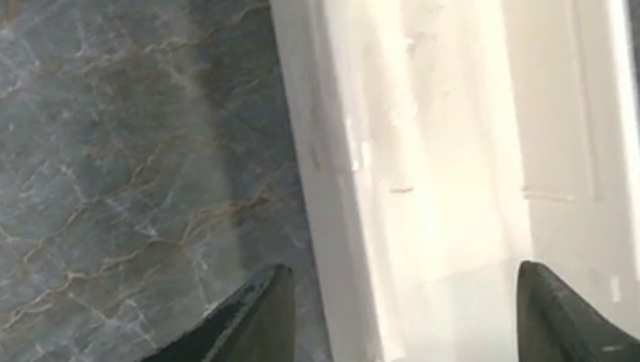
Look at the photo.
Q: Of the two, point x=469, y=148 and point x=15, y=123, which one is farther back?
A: Point x=469, y=148
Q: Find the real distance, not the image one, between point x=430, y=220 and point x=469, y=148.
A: 1.2 inches
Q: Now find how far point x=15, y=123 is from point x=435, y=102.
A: 5.3 inches
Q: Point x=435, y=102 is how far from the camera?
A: 10.8 inches
